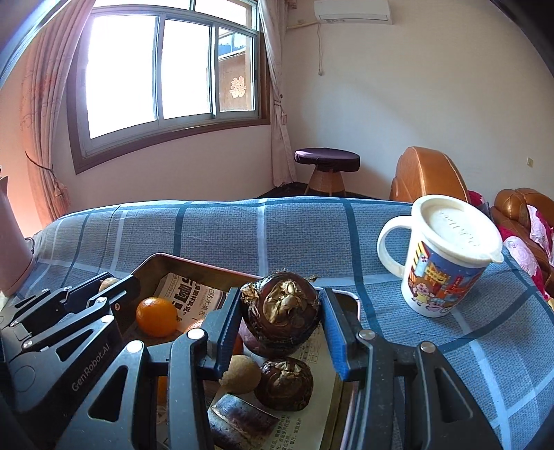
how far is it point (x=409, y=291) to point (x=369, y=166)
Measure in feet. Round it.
7
